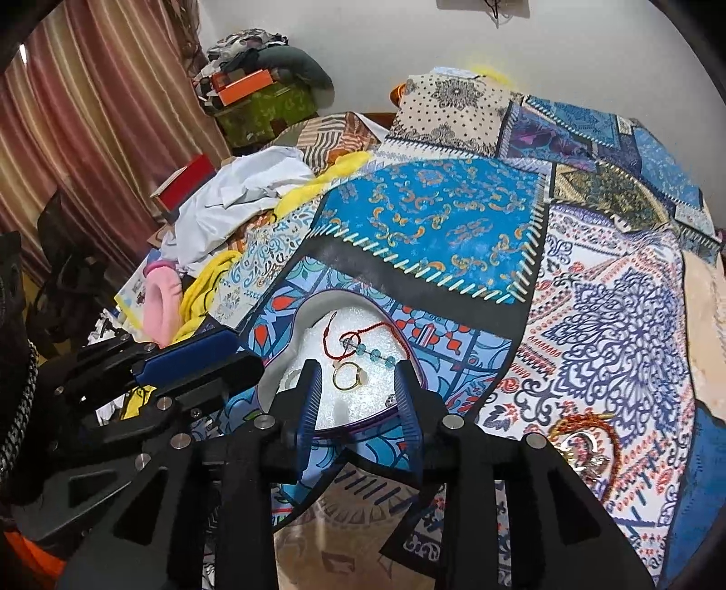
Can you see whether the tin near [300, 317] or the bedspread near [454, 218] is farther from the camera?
The bedspread.
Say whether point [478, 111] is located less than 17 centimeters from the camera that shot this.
No.
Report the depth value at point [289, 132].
Approx. 97.7 centimeters.
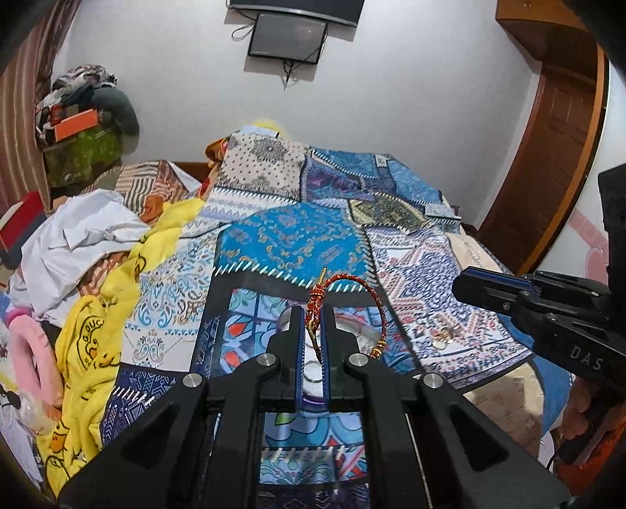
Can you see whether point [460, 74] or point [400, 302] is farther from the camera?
Point [460, 74].
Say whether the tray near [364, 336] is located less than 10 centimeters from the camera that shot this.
No.
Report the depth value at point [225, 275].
Approx. 27.4 centimeters.
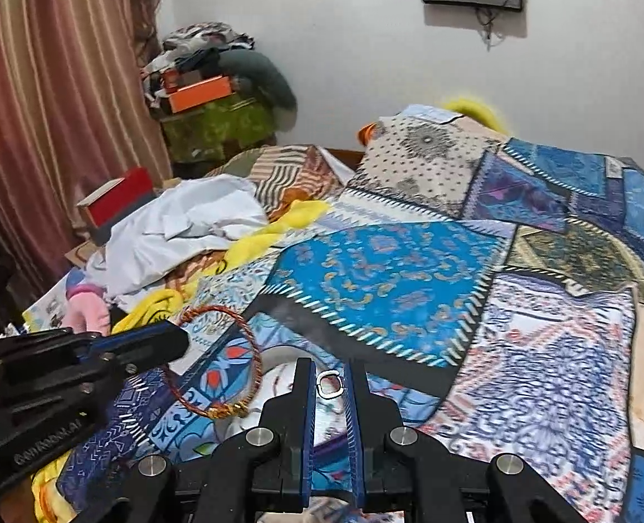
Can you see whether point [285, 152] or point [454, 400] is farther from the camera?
Point [285, 152].
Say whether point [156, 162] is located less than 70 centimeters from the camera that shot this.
No.
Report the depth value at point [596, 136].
Approx. 100.6 centimeters.
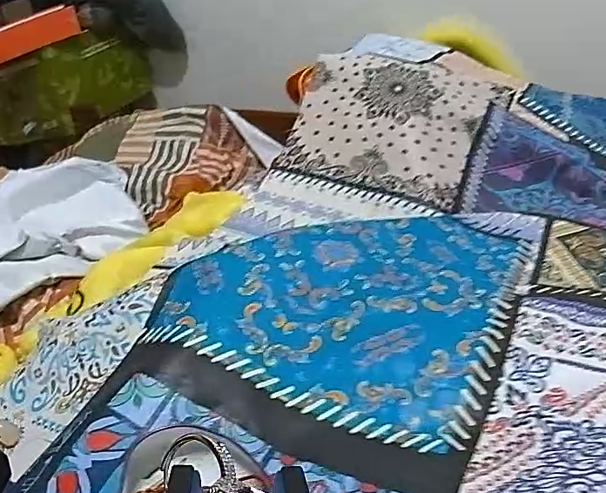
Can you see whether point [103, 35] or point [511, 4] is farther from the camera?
Point [103, 35].
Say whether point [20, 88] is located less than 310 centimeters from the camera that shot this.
Yes.
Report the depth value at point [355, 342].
Approx. 32.7 centimeters.
